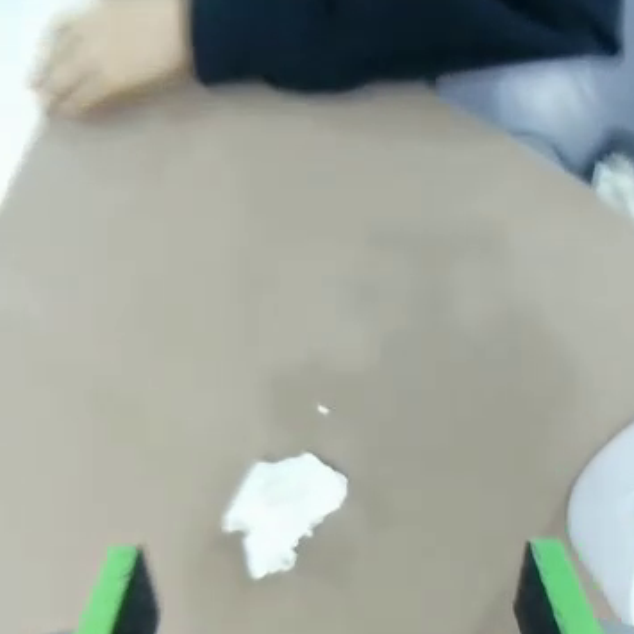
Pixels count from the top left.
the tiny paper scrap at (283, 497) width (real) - 57 mm
